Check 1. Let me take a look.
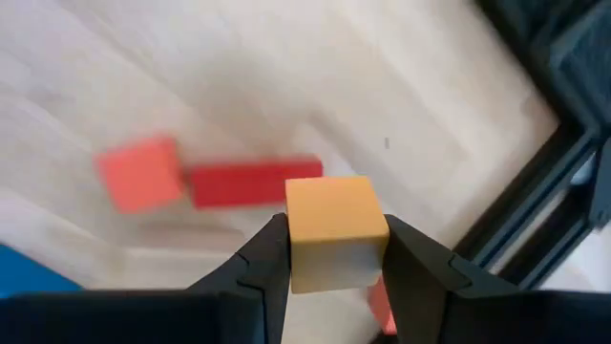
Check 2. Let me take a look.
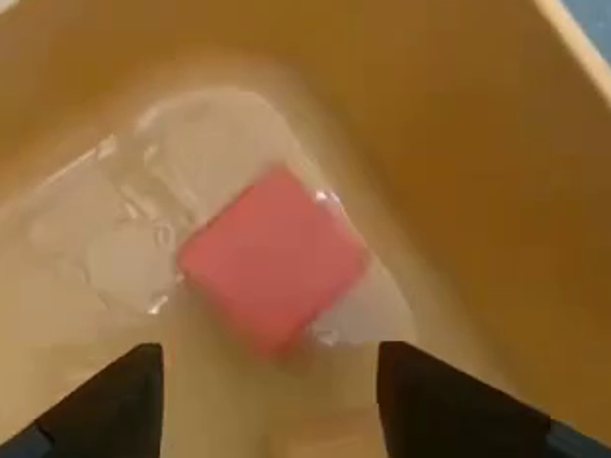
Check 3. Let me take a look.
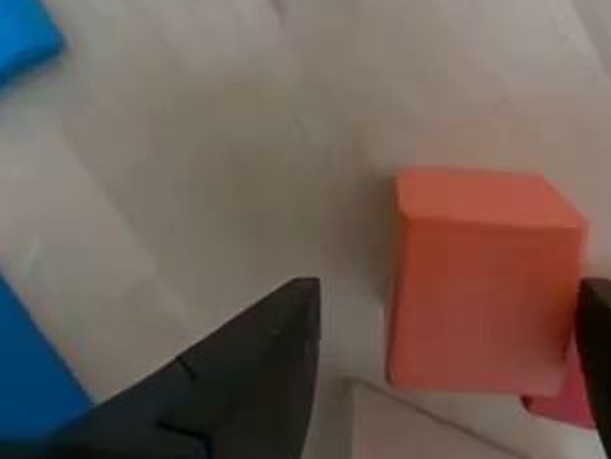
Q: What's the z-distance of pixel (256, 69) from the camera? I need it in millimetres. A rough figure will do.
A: 122
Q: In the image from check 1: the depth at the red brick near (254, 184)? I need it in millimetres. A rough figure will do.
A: 177
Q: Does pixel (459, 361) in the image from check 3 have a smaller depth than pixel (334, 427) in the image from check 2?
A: yes
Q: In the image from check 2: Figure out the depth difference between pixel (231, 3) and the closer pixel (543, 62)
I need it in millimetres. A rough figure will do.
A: 43
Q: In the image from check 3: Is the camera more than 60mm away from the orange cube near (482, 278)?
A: yes
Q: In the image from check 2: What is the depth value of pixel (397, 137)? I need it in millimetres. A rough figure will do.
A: 141
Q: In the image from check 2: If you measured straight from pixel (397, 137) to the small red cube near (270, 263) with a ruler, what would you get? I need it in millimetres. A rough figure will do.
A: 40
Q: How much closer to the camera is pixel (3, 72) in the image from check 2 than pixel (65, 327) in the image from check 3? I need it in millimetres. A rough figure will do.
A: 23
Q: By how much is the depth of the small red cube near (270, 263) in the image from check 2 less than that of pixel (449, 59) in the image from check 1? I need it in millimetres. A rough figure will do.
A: 74
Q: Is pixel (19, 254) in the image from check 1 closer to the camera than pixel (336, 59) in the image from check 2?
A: no
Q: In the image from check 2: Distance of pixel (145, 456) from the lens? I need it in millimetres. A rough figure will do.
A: 85
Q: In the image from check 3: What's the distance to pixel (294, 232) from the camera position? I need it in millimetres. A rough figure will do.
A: 132
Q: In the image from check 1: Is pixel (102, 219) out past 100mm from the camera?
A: yes
